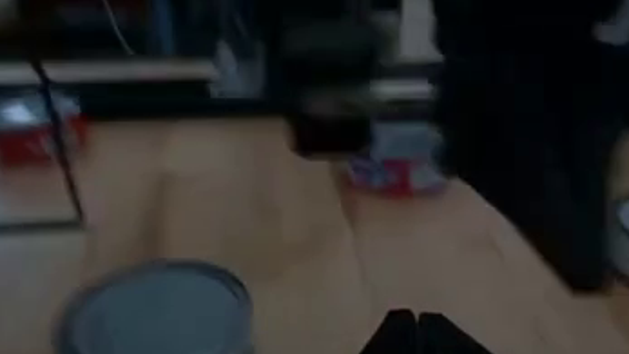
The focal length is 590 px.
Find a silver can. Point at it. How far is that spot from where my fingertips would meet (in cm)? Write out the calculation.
Where the fingertips would meet: at (428, 344), depth ~ 11.0 cm
Silver can: at (156, 345), depth ~ 25.0 cm
Ahead = object depth - fingertip depth = 25.0 - 11.0 = 14.0 cm
Right of the fingertips ~ -10.3 cm
Down from the fingertips ~ 2.5 cm
Distance = sqrt(ahead**2 + right**2 + down**2) = sqrt(14.0**2 + (-10.3)**2 + 2.5**2) = 17.6 cm
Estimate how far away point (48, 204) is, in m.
0.405
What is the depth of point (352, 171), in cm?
43.9
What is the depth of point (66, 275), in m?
0.338
